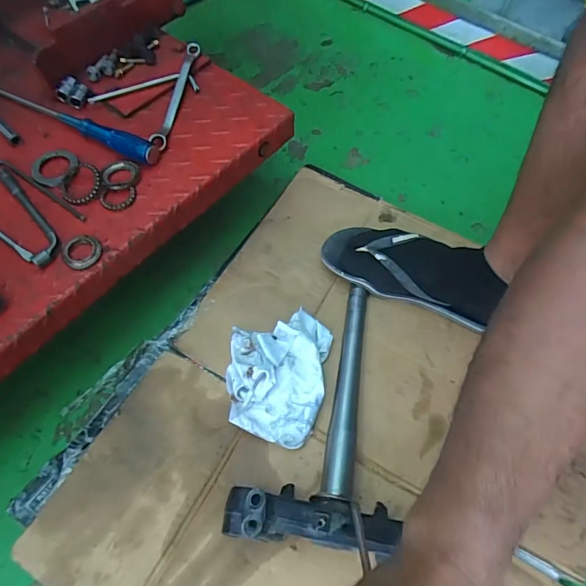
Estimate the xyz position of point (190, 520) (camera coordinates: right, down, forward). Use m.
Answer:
(-0.110, 0.244, 0.458)

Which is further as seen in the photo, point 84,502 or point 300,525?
point 84,502

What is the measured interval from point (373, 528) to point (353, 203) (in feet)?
1.457

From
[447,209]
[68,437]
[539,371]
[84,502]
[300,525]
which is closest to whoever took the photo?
[539,371]

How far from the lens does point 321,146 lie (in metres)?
0.729

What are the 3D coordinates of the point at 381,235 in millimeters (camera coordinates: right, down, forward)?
(122, -79, 586)

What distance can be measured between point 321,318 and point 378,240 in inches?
5.11

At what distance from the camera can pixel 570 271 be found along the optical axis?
0.831ft

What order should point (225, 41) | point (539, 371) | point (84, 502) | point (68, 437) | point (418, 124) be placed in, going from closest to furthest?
point (539, 371) → point (84, 502) → point (68, 437) → point (418, 124) → point (225, 41)

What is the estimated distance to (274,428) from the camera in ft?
1.577

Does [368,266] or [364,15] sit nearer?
[368,266]

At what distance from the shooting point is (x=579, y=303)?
25.1 cm

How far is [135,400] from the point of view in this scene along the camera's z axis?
1.679 feet

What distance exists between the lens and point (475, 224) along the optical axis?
2.142 ft

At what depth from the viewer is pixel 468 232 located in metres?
0.646

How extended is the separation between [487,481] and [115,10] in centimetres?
68.0

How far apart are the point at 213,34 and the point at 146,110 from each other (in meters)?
0.421

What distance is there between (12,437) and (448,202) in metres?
0.680

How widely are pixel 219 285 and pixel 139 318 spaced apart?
11.4 centimetres

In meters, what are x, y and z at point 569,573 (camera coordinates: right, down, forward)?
(0.284, 0.289, 0.438)

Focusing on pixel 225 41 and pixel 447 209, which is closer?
pixel 447 209

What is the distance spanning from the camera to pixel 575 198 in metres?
0.358

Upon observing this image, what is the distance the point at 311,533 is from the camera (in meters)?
0.400
